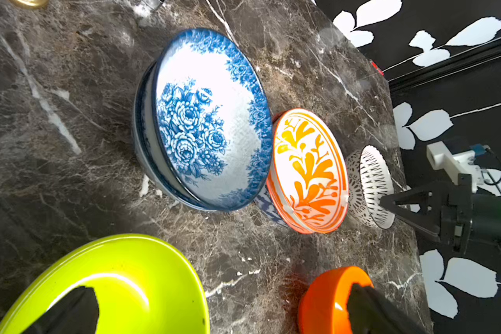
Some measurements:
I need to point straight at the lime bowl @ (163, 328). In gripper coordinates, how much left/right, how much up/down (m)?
The gripper should go 0.040 m left and 0.094 m down.

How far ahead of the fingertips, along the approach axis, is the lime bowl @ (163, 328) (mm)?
Around 45 mm to go.

